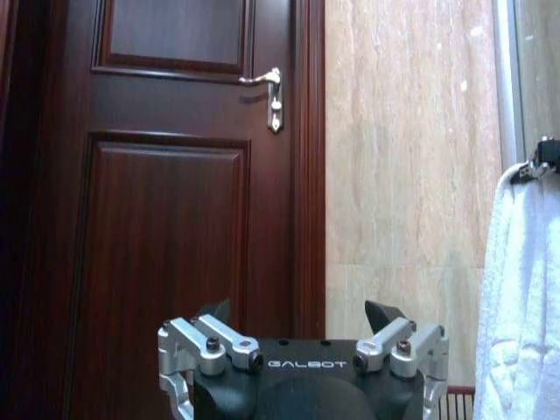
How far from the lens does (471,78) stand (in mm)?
773

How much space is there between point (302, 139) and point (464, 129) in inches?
17.26

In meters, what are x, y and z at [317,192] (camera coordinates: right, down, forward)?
(0.076, -0.041, 0.676)

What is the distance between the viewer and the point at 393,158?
725mm

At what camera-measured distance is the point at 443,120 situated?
0.751m

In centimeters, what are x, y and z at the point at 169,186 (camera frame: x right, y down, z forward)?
(-30.9, -5.9, 75.7)

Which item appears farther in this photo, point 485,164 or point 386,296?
point 485,164

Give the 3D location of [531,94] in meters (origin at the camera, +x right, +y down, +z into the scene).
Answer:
(0.628, -0.233, 0.725)

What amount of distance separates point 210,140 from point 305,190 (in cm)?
29.4

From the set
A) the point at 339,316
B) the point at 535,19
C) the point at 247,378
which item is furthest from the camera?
the point at 535,19

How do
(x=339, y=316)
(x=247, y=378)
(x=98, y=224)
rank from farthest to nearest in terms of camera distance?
(x=98, y=224) > (x=339, y=316) > (x=247, y=378)

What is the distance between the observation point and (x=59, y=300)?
698 millimetres

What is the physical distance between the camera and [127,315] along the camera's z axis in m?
0.719

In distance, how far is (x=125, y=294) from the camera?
0.722m

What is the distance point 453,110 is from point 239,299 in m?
0.684

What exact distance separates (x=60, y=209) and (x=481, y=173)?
42.87 inches

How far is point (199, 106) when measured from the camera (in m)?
0.784

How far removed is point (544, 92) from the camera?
0.769 meters

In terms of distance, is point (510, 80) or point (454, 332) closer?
point (454, 332)

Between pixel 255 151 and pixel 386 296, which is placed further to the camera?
pixel 255 151

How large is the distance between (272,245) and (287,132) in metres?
0.241

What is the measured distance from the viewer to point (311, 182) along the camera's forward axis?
678 mm

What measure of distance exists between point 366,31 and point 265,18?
0.292 meters
